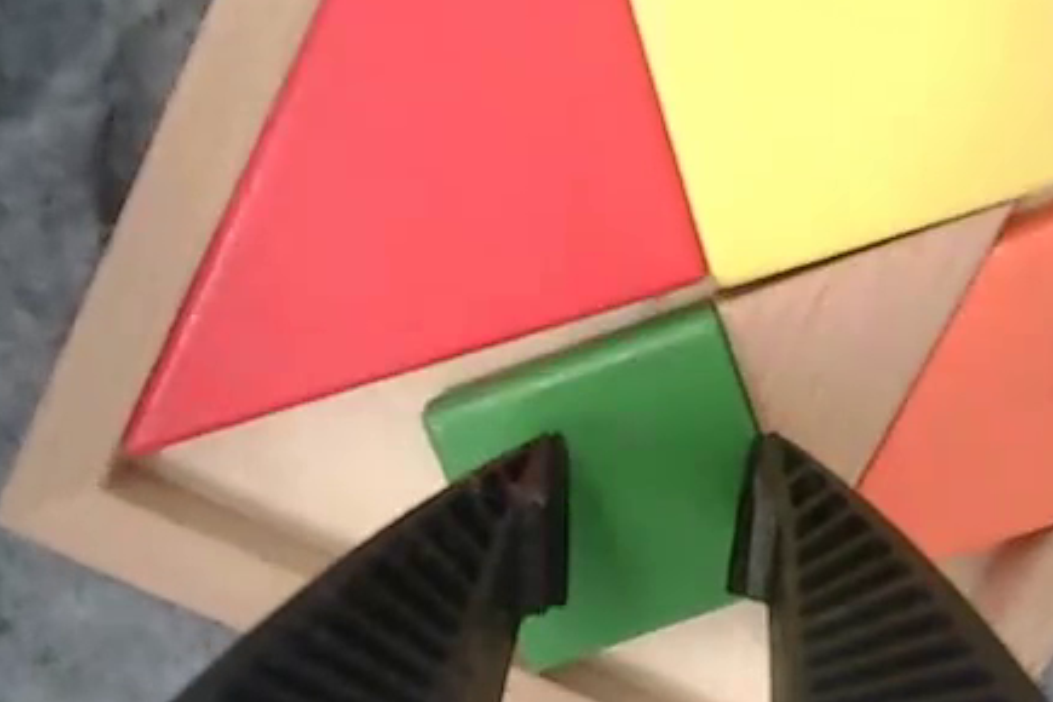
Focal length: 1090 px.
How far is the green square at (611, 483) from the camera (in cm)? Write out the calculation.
Actual size ≈ 3.6 cm
Endpoints: (565, 353), (661, 625)
Size in the image = √((661 − 565)² + (625 − 353)²) = 288 px
Distance = focal length × actual size / size in the image = 1090 × 3.6 / 288 = 13.6 cm
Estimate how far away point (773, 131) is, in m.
0.12
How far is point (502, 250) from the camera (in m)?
0.12
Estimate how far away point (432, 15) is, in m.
0.12
